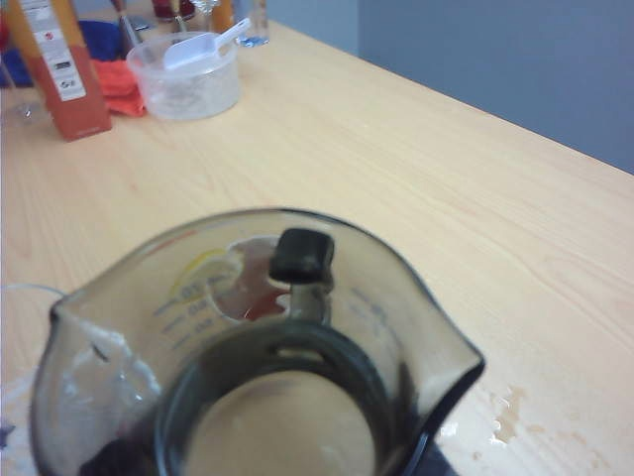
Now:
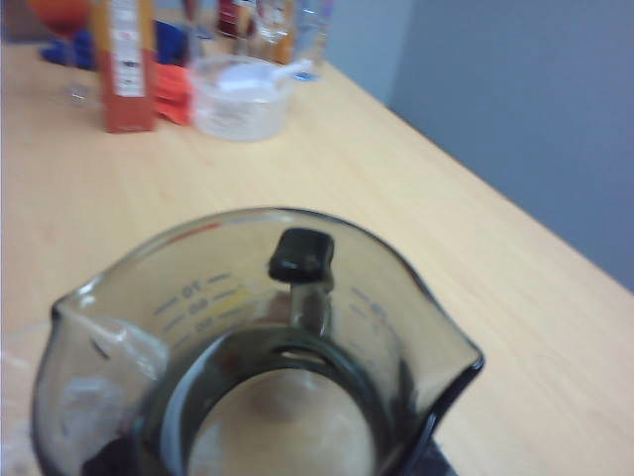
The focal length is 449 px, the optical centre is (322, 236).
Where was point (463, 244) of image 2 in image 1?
[448, 165]
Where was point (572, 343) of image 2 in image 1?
[578, 235]
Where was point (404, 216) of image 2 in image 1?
[382, 153]
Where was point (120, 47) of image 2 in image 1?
[47, 49]
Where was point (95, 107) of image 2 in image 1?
[48, 120]
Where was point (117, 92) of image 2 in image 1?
[60, 98]
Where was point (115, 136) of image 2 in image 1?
[74, 143]
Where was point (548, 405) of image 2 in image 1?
[565, 300]
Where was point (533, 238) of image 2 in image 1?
[519, 142]
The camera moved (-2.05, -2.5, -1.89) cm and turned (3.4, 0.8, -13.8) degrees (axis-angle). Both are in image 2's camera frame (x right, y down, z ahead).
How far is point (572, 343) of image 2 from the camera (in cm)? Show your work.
In image 1: (578, 235)
Lens distortion: small
Corrected for the turn = (578, 235) rotated by (-3.4, -0.8, 13.8) degrees = (561, 322)
Shift in y = 322 - 343 = -21 px
Pixels from centre = 322 - 236 = 86 px
Depth = (focal length * move down - pixels from centre * move ahead) / shift = (449 * (-2.5) - 86 * (-1.89)) / (-21) = (-1122.5 - (-162.54)) / (-21) = -959.96 / (-21) = 45.7 cm
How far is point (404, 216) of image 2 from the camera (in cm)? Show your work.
In image 1: (382, 153)
Lens distortion: small
Corrected for the turn = (382, 153) rotated by (-3.4, -0.8, 13.8) degrees = (390, 196)
Shift in y = 196 - 216 = -20 px
Pixels from centre = 196 - 236 = -40 px
Depth = (focal length * move down - pixels from centre * move ahead) / shift = (449 * (-2.5) - (-40) * (-1.89)) / (-20) = (-1122.5 - 75.6) / (-20) = -1198.1 / (-20) = 59.9 cm
